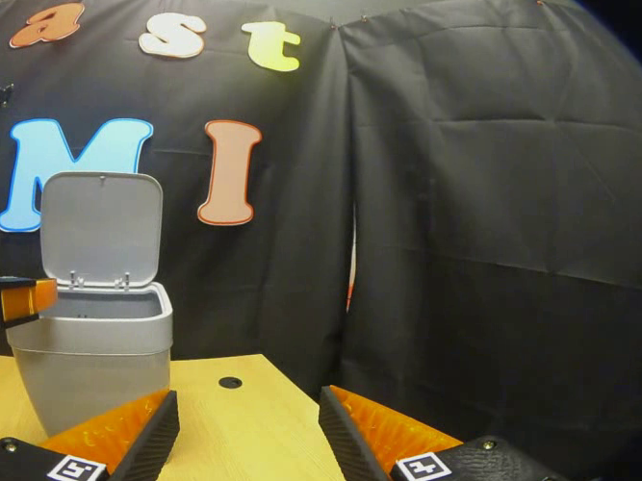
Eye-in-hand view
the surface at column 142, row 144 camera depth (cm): 57.1
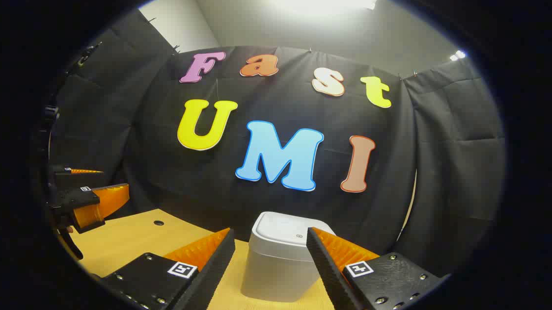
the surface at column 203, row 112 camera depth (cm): 69.4
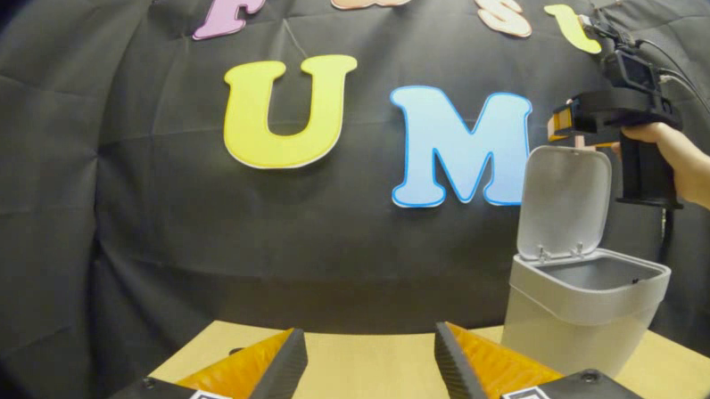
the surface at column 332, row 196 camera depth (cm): 66.6
